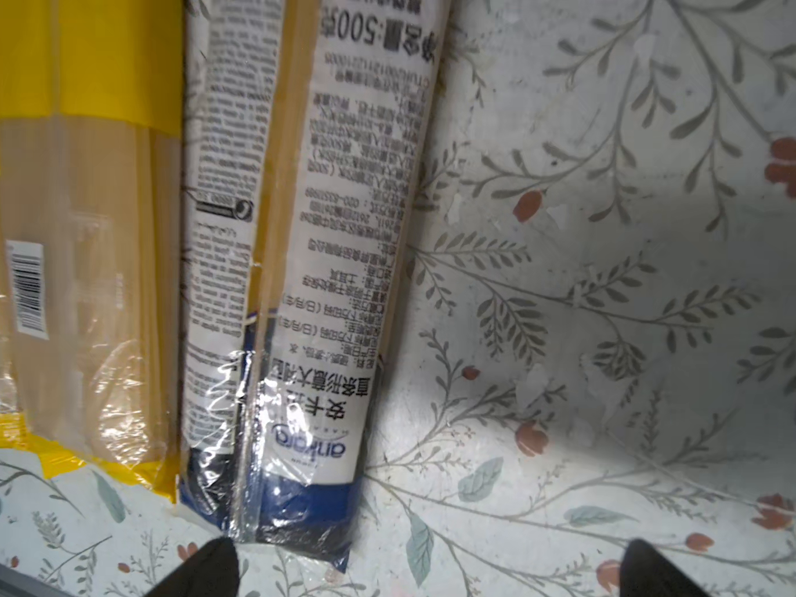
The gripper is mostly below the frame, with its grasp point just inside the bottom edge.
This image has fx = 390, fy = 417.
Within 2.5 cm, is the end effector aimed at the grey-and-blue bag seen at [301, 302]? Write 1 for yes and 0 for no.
0
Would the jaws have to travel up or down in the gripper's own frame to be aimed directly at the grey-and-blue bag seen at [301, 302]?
up
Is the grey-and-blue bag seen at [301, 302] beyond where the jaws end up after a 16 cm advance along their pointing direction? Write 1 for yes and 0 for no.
0
